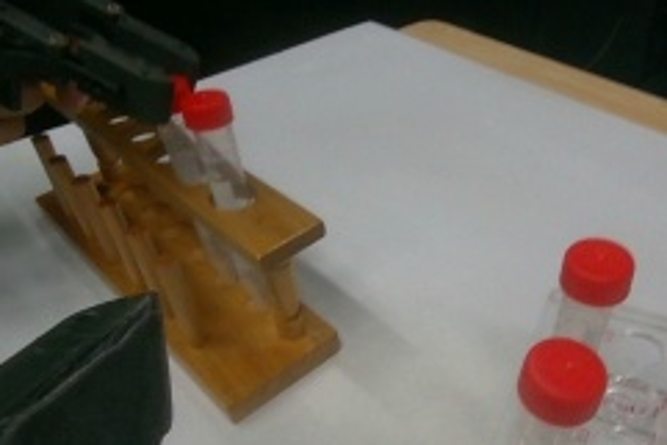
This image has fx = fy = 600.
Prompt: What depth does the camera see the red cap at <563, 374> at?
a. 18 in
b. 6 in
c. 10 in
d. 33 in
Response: b

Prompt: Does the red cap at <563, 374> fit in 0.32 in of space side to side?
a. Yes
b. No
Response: b

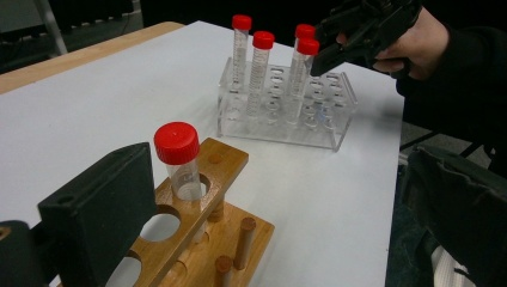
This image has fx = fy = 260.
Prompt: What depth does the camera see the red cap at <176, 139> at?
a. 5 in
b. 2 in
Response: a

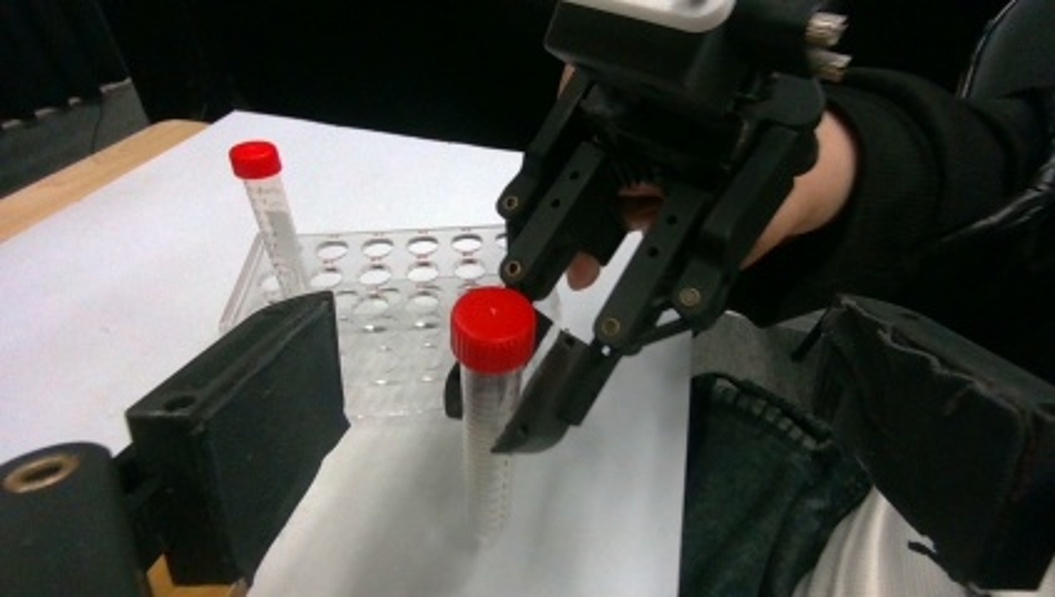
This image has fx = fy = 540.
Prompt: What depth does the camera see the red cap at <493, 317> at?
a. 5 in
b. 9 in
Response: a

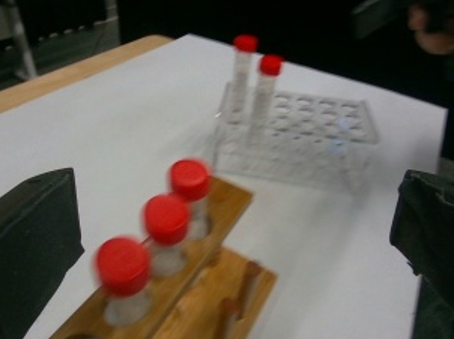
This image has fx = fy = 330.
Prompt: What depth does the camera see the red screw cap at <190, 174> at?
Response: 6 in

